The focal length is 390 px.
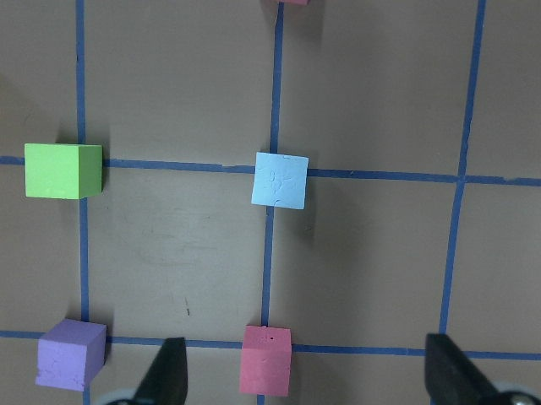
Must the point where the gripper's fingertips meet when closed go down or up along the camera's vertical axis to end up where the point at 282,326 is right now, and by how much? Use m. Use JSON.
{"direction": "down", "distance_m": 0.108}

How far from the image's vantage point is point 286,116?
0.481 m

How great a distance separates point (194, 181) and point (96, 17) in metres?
0.226

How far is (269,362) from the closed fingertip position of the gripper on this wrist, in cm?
33.1

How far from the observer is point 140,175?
1.610 ft

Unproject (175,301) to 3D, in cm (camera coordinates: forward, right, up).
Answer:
(51.5, -13.0, -13.2)

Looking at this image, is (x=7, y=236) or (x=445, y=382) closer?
(x=445, y=382)

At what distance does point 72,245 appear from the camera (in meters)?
0.503

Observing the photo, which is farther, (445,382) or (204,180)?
(204,180)

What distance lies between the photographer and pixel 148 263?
1.664ft

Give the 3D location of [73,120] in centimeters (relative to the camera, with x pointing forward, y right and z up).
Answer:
(48.1, -24.8, 10.1)

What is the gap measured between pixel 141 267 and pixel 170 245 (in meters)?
0.048

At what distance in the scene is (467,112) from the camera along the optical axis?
0.481 m

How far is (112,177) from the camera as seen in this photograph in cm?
49.1

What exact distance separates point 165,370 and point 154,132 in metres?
0.405

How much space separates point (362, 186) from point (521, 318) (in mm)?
283

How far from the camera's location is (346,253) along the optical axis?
50.6 centimetres

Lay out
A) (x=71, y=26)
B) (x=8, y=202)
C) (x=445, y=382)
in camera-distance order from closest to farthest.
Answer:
(x=445, y=382)
(x=71, y=26)
(x=8, y=202)

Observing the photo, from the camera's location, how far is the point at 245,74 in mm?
474

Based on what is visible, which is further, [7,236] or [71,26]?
[7,236]

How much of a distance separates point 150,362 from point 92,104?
0.345 metres

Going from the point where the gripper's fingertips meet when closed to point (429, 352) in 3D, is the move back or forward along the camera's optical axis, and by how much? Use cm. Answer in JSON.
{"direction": "back", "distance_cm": 2.0}

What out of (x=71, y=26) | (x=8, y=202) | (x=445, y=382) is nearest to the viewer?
(x=445, y=382)

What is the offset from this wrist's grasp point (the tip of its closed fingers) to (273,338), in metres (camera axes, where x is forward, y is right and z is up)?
(0.331, -0.013, -0.114)

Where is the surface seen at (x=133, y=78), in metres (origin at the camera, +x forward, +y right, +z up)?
(0.474, -0.171, 0.150)

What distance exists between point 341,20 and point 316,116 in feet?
0.378

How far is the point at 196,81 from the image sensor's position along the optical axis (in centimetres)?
47.5
